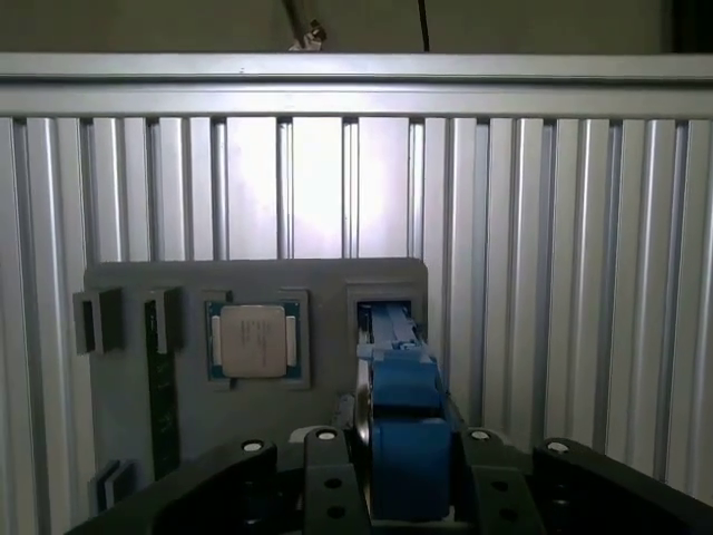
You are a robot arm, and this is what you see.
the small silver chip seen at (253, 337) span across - 1.4 inches
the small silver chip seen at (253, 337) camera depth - 9.8 inches
